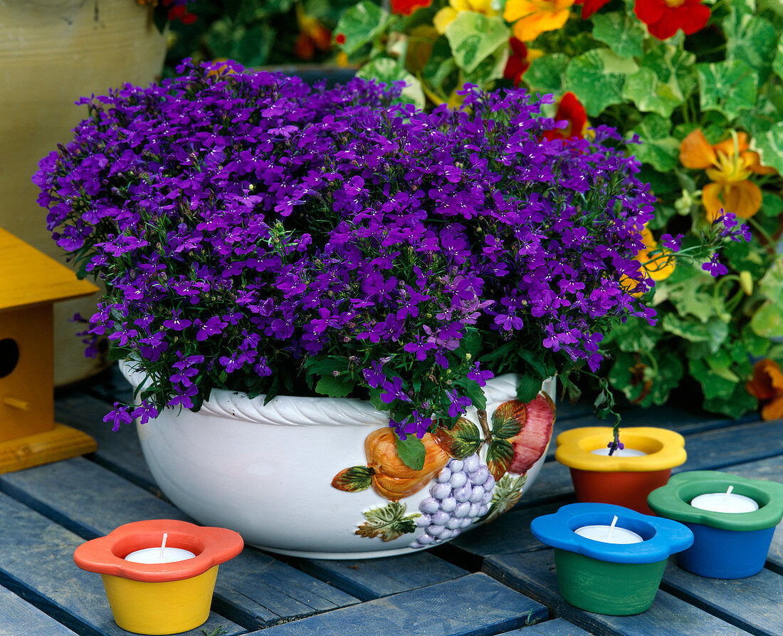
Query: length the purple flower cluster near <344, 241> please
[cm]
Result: 34
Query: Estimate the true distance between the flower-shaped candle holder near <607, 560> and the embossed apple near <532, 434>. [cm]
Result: 11
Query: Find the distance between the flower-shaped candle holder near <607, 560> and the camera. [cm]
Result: 78
